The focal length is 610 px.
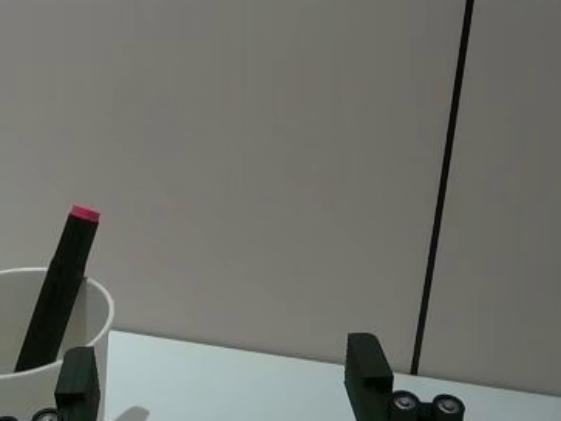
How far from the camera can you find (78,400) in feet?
0.485

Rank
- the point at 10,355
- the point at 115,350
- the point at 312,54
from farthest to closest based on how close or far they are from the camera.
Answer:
the point at 115,350 > the point at 312,54 > the point at 10,355

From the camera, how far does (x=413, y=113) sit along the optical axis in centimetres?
36.9

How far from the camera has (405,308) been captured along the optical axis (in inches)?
16.68

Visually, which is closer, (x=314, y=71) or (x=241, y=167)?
(x=314, y=71)

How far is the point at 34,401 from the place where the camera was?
9.30 inches

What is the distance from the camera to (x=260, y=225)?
1.348 ft

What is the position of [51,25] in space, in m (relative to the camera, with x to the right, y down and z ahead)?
(-0.146, -0.119, 0.371)

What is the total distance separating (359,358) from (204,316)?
11.78 inches

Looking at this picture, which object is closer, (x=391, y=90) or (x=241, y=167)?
(x=391, y=90)

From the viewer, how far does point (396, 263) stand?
411 millimetres

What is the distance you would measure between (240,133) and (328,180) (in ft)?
0.207

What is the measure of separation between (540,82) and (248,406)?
10.25 inches

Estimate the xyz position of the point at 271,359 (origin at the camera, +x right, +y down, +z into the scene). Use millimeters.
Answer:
(-8, 105, 438)

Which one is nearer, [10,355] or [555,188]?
[10,355]

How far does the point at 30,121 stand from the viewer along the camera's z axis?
0.400 meters

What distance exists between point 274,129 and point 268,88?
0.026 metres

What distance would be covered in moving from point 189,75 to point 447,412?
27.9cm

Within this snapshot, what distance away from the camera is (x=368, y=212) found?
0.399 meters

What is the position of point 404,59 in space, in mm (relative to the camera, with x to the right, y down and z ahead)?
(70, -87, 357)

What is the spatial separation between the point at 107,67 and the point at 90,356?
0.868 ft

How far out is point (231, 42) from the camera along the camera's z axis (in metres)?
0.364

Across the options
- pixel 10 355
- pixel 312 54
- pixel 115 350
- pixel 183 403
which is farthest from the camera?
pixel 115 350
